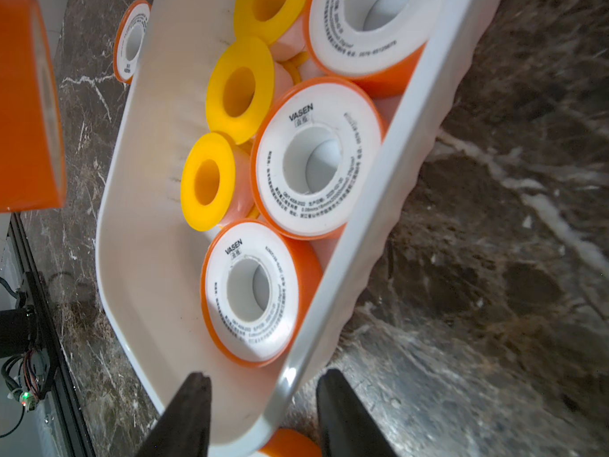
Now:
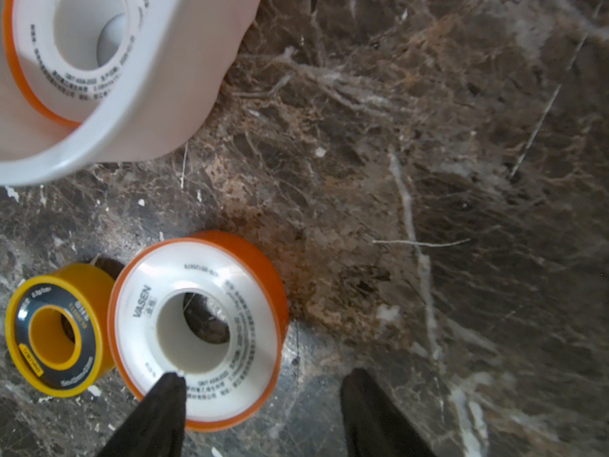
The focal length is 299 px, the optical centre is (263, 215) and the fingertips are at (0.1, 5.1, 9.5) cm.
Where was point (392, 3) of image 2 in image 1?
[467, 289]
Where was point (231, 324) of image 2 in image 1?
out of view
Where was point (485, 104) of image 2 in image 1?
[589, 426]
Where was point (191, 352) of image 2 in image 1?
out of view
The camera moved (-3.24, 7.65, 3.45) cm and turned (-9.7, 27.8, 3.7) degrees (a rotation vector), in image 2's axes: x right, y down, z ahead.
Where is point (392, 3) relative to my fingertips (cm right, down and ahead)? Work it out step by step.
Same point in image 1: (467, 289)
Lens distortion: small, but non-square pixels can throw off triangulation
Depth ≈ 11.3 cm
Right of the camera ≈ 4.9 cm
Down from the camera ≈ -7.5 cm
From the fingertips = (right, down, depth) - fingertips = (4.9, -7.5, 11.3) - (0.1, 5.1, 9.5) = (4.8, -12.6, 1.8) cm
Between the fingers? no
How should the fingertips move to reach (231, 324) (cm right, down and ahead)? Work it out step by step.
Same point in image 1: out of view, so can't triangulate
Depth ≈ 11.4 cm
Right of the camera ≈ -1.2 cm
Down from the camera ≈ 3.9 cm
From the fingertips = (right, down, depth) - fingertips = (-1.2, 3.9, 11.4) - (0.1, 5.1, 9.5) = (-1.3, -1.2, 1.9) cm
Between the fingers? no
